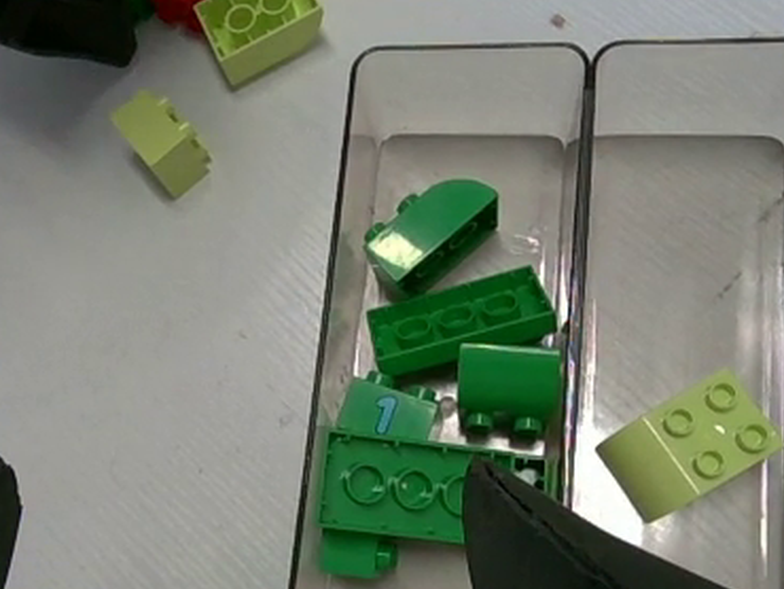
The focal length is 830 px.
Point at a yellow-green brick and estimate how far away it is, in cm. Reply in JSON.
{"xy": [700, 439], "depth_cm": 27.2}
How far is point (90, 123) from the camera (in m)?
0.38
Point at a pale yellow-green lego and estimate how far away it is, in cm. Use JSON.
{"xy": [168, 143], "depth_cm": 33.2}
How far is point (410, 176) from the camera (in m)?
0.34
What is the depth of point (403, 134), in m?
0.34
